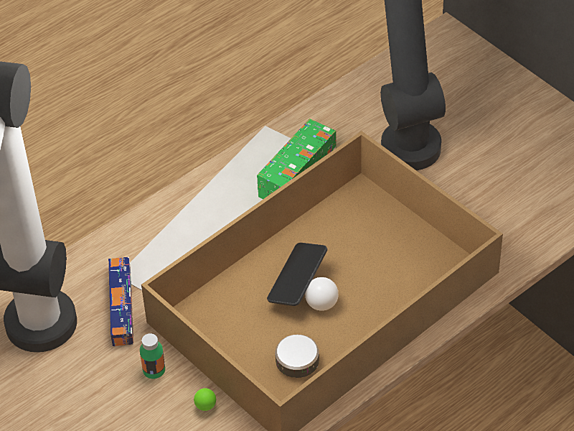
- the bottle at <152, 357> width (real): 0.04 m
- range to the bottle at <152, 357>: 3.17 m
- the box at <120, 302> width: 0.04 m
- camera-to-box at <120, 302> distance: 3.30 m
